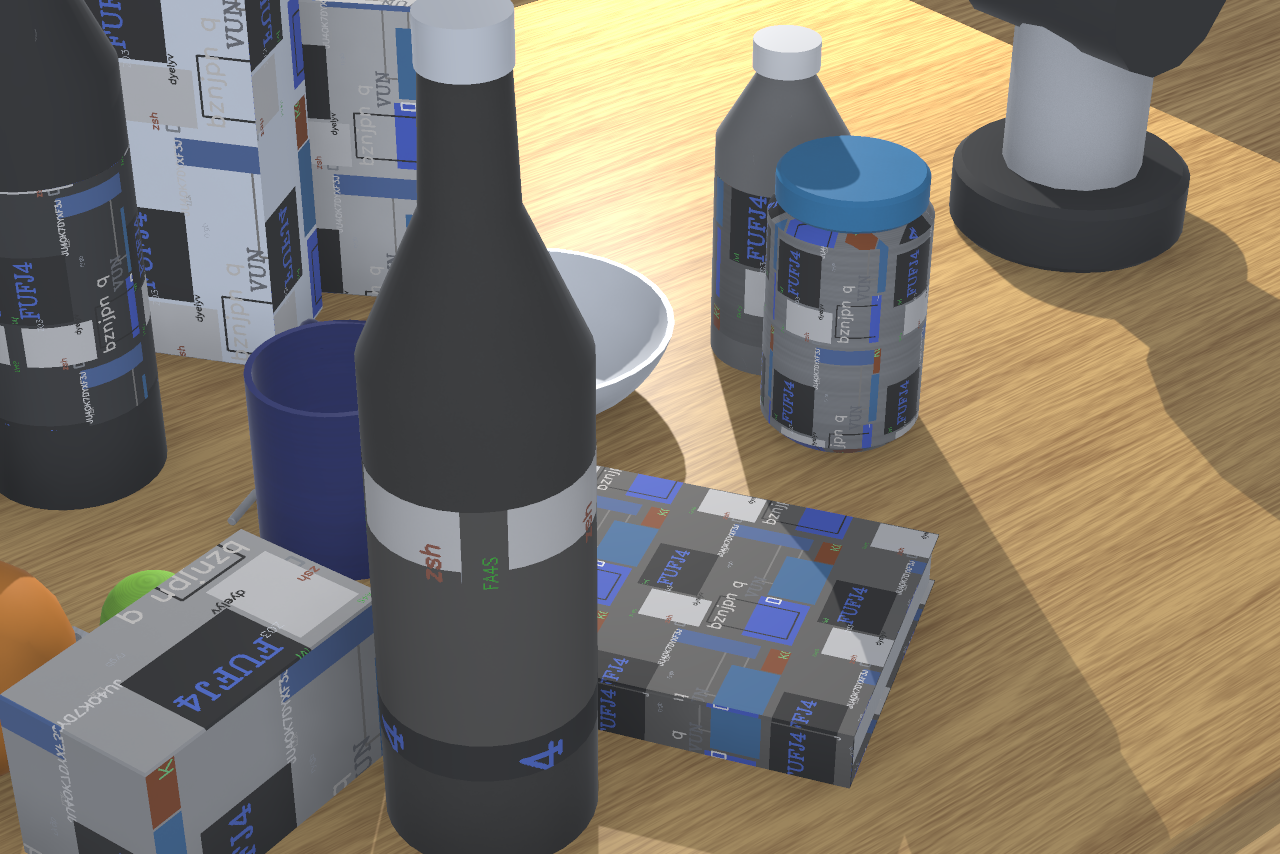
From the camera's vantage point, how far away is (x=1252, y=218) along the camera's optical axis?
1213 millimetres

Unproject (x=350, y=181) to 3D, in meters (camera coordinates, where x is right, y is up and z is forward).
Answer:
(-0.137, 0.116, 1.107)

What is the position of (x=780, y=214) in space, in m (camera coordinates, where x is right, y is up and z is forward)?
(0.059, 0.089, 0.984)

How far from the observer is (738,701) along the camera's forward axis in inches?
33.35

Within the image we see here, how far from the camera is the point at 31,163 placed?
2.953ft

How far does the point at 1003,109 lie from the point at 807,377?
379mm

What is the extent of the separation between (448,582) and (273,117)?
0.360 meters

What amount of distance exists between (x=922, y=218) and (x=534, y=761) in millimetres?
318

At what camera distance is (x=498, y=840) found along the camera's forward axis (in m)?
0.801

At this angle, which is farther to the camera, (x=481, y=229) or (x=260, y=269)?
(x=260, y=269)

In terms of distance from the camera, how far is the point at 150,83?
1.016 meters

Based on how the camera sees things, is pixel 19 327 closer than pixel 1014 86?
Yes

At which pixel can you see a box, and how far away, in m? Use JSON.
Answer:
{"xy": [200, 712], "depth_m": 0.768}

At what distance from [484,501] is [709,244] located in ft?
1.587

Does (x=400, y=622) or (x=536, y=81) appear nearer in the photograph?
(x=400, y=622)

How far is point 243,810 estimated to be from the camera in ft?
2.602

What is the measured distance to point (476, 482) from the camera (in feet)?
2.362

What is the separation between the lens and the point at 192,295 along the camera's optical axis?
1071 mm
